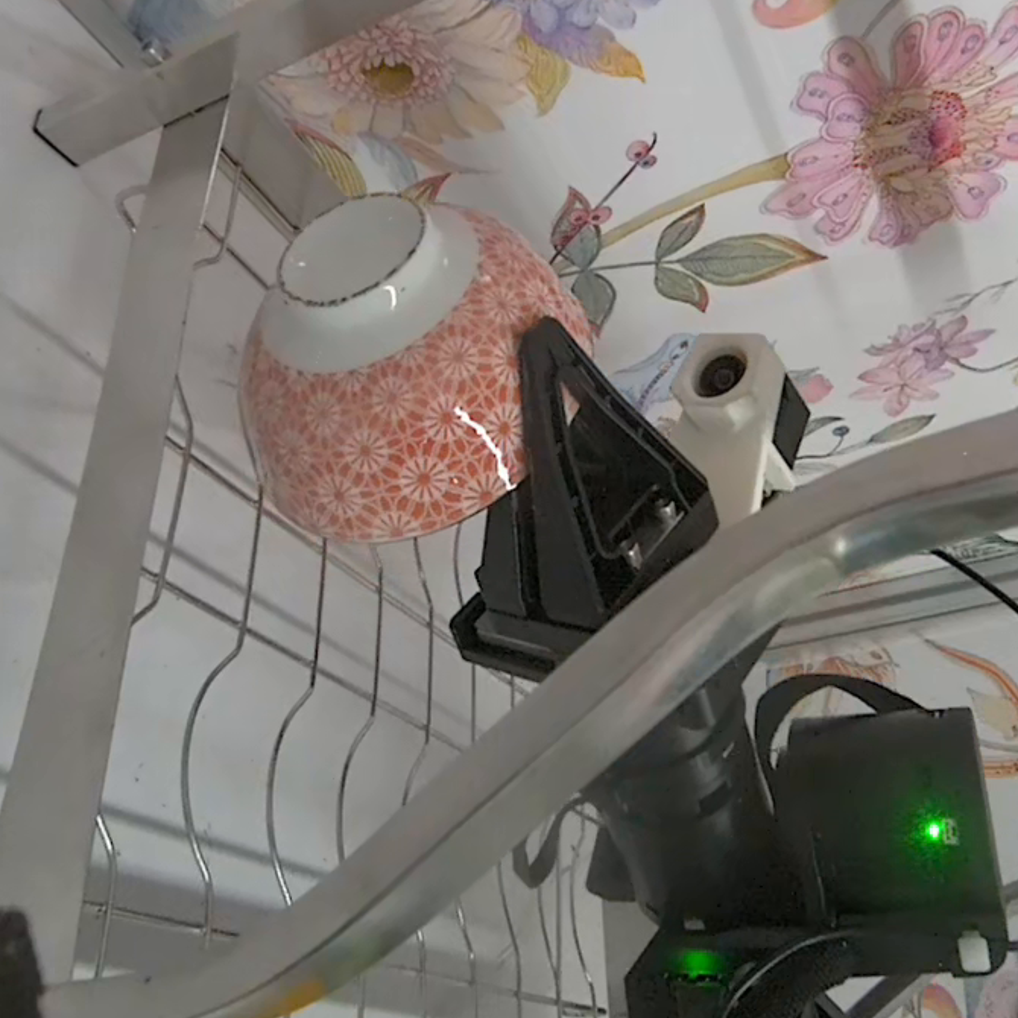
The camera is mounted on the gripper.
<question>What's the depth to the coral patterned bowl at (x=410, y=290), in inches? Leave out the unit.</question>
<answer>11.3</answer>
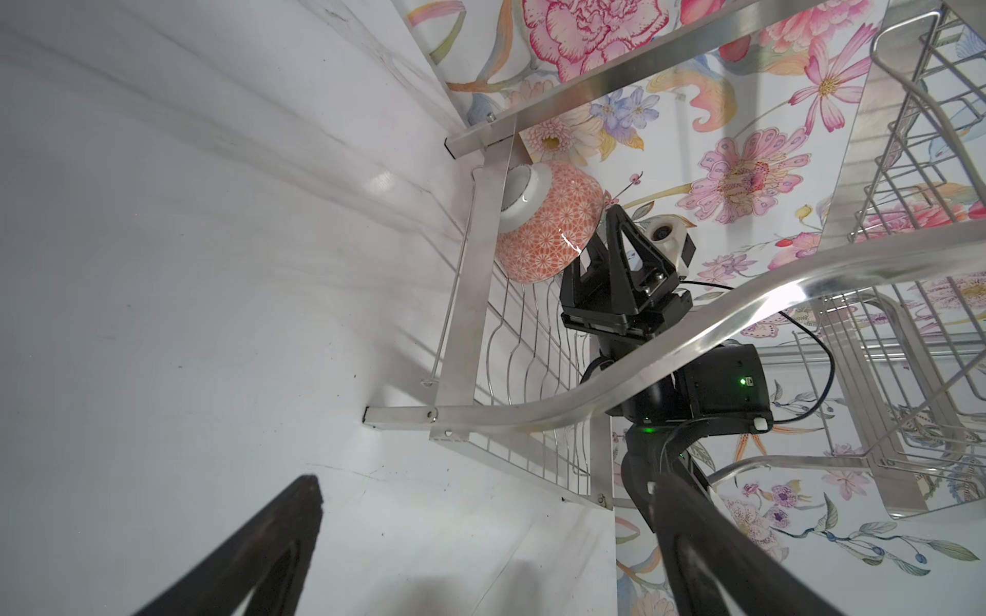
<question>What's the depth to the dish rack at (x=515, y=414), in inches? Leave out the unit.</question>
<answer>6.8</answer>
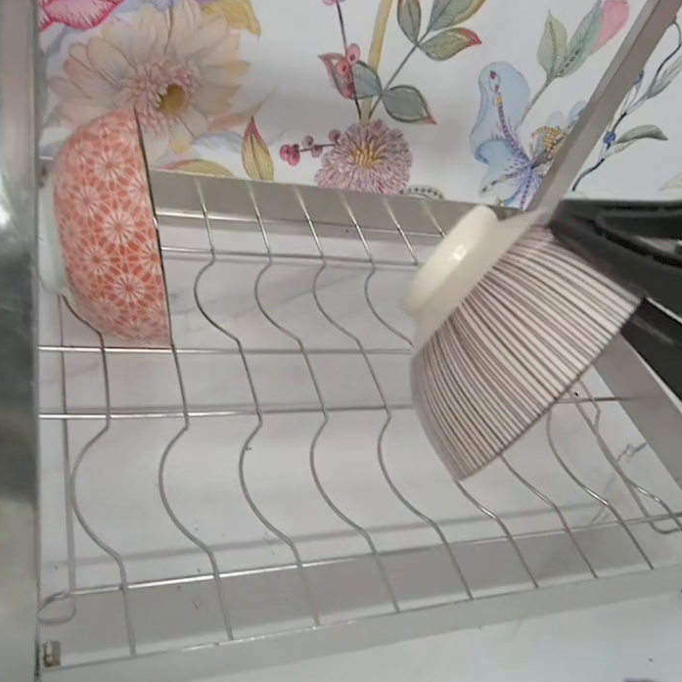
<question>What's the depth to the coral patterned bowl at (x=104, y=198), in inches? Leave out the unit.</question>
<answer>11.4</answer>
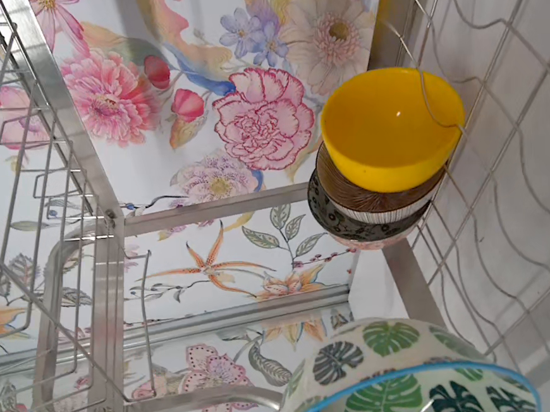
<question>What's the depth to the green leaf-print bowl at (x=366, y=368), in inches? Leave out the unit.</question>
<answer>6.1</answer>
